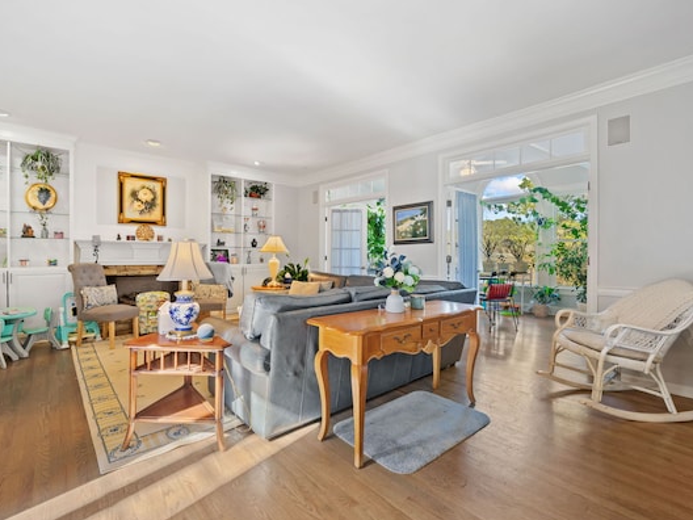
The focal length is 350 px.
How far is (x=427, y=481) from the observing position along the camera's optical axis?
73.3 inches

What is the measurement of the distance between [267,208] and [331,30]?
492 cm

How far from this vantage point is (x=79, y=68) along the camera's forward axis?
289 centimetres

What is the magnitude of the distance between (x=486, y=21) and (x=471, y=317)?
2.16 meters

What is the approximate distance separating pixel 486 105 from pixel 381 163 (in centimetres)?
210

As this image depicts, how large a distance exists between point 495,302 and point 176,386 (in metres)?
5.17

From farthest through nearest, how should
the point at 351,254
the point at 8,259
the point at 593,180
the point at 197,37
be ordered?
1. the point at 351,254
2. the point at 8,259
3. the point at 593,180
4. the point at 197,37

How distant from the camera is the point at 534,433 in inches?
94.1

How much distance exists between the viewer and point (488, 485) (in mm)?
1852

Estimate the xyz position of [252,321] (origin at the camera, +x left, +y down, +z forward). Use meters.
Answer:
(0.62, 0.40, 2.24)

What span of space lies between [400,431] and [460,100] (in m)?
3.28

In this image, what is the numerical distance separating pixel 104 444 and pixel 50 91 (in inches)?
135

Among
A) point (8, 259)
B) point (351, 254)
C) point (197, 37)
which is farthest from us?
point (351, 254)

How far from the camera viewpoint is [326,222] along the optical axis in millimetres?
6852

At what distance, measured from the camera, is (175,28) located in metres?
2.39

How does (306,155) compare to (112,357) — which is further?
(306,155)

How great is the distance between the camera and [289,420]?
2.26 m

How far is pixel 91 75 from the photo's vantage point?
3.01 metres

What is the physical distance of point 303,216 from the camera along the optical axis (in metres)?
7.34

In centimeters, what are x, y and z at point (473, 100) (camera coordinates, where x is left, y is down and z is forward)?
(-134, -172, 374)

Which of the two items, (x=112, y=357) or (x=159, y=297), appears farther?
(x=159, y=297)

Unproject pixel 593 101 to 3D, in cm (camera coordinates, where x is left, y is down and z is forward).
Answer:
(-247, -160, 358)

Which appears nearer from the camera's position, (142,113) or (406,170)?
(142,113)
